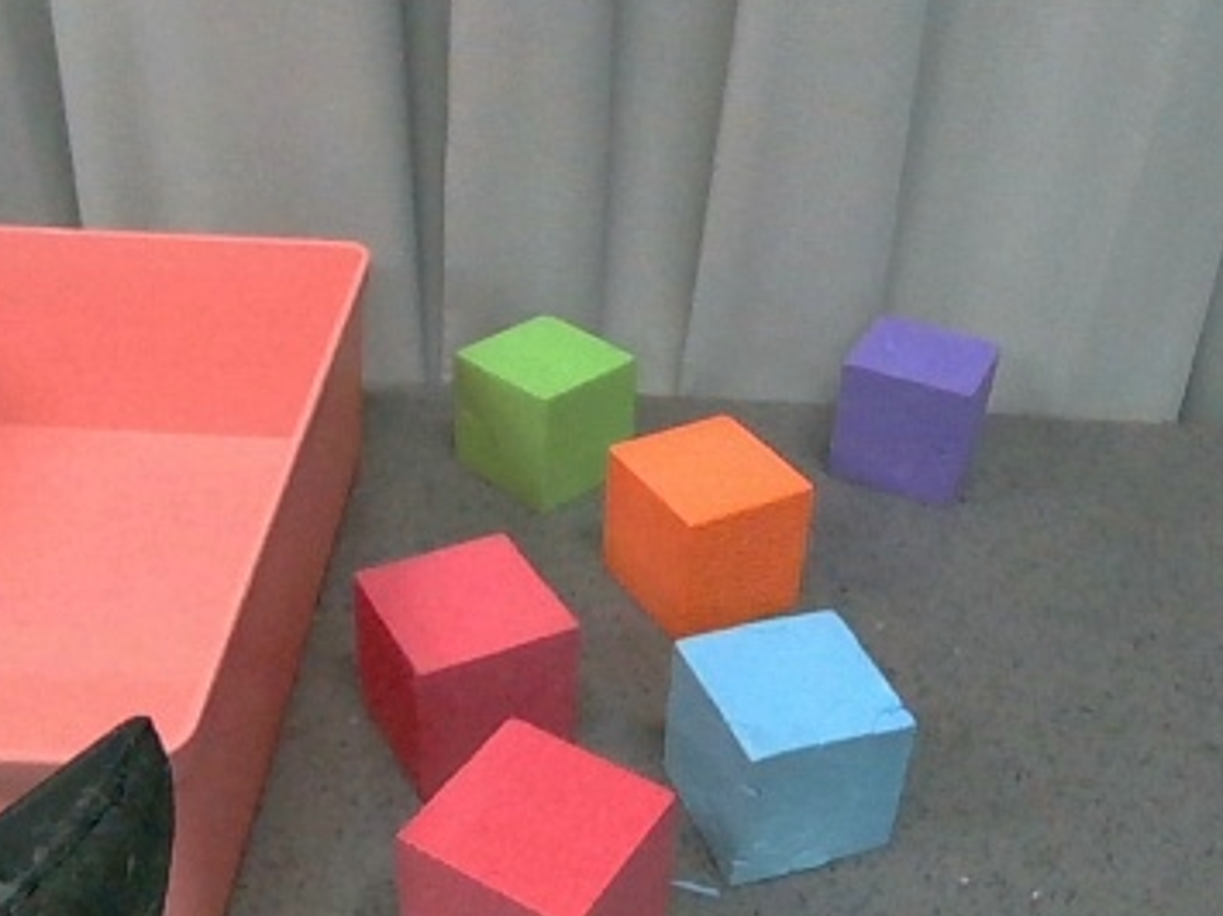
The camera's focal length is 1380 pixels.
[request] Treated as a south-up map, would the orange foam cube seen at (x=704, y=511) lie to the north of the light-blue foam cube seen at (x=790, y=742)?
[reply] no
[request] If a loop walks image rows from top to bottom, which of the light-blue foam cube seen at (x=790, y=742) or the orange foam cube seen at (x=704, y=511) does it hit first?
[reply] the orange foam cube
